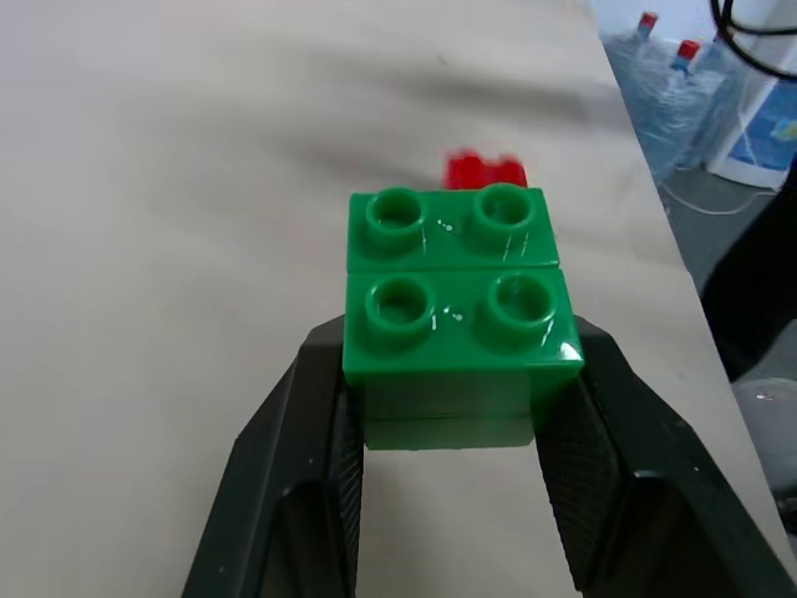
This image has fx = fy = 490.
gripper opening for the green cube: 34 mm
